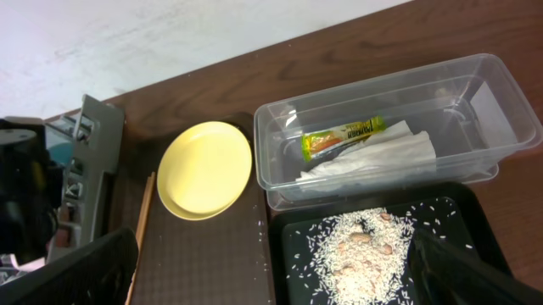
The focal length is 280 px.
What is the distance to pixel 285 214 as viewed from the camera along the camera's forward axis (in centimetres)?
42.6

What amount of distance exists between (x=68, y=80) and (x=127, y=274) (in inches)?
26.90

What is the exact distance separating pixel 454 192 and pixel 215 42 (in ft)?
1.638

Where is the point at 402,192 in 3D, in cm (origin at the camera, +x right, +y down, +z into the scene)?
(18.8, 5.8, 38.5)

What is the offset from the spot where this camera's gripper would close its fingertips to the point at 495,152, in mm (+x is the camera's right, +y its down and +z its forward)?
(248, -34, 204)

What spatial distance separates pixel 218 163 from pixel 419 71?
34.8 centimetres

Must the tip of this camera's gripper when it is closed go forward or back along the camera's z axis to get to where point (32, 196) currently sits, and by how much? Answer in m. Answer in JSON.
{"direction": "forward", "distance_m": 0.190}

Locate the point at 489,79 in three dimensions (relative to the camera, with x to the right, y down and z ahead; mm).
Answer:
(283, -93, 350)

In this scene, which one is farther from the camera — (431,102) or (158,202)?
(158,202)

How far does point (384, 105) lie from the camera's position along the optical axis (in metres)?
0.416

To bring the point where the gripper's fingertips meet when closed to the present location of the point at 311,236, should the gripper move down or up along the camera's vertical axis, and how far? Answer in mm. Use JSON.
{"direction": "down", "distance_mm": 91}

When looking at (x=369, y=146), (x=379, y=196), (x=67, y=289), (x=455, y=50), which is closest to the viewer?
(x=67, y=289)

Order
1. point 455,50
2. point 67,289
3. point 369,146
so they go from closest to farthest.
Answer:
point 67,289
point 369,146
point 455,50

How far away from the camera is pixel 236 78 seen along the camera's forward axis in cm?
58.0

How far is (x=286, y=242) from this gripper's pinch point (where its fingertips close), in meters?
0.335

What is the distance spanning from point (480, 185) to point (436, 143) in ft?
0.257

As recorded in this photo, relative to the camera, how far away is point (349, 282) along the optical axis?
36.4 cm

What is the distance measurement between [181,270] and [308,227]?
218 mm

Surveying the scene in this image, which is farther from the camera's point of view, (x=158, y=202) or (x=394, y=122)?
(x=158, y=202)

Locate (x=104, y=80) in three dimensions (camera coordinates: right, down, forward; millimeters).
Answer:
(-374, -160, 622)

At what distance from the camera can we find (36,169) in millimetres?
291

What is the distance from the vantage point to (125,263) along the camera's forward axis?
0.089m

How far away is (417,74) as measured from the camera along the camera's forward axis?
36.5 centimetres

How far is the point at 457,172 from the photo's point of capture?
0.364 meters

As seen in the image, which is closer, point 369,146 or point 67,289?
point 67,289

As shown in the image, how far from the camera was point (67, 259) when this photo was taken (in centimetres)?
6.8

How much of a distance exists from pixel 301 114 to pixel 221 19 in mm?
260
